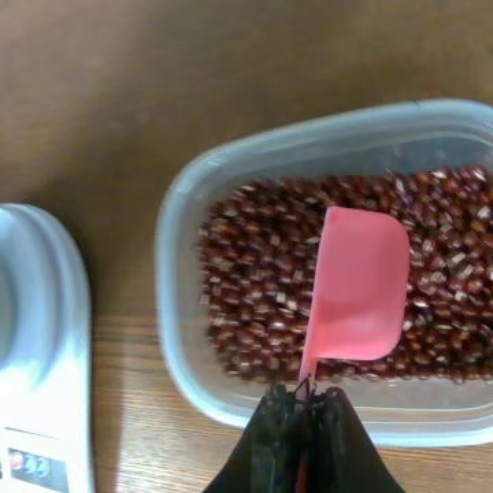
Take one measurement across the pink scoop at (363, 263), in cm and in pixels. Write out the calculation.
Real size ≈ 3.9 cm
Opposite edges: (349, 358), (372, 212)
Size in the image = √((372 − 349)² + (358 − 212)²) = 148 px
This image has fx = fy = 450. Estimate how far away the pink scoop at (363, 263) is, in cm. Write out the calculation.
Depth = focal length × real size ÷ size in the image = 450 × 3.9 ÷ 148 = 11.9 cm
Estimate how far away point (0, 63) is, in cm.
38.1
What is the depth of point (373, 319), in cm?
11.0
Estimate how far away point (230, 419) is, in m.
0.177
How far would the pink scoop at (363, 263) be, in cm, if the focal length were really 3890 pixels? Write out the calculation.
Depth = focal length × real size ÷ size in the image = 3890 × 3.9 ÷ 148 = 102.5 cm
